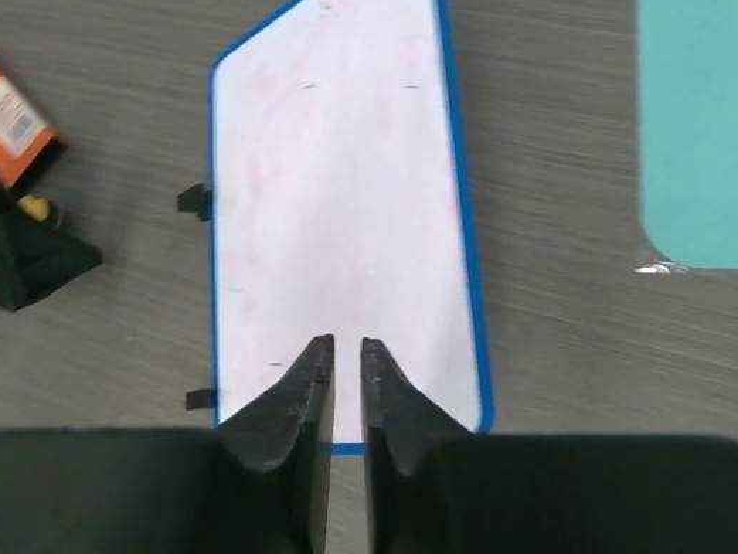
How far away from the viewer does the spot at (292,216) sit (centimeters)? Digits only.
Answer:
34.7
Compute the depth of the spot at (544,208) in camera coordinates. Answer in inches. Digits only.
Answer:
15.4
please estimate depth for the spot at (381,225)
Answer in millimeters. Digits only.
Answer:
307
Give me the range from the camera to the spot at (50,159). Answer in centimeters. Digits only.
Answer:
49.0
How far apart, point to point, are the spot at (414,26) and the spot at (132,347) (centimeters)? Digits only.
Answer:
31.8
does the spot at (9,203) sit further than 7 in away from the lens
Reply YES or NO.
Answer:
YES
